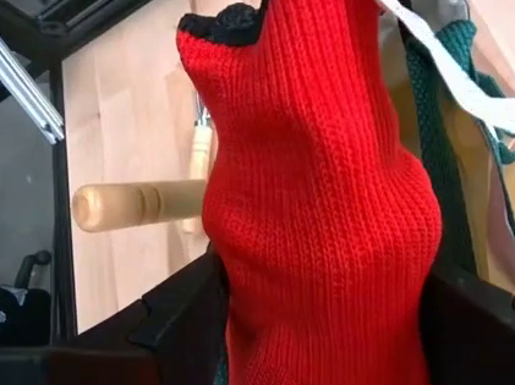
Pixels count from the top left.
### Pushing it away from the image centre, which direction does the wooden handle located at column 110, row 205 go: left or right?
Left

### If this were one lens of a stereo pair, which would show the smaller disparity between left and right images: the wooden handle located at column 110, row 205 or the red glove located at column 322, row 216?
The wooden handle

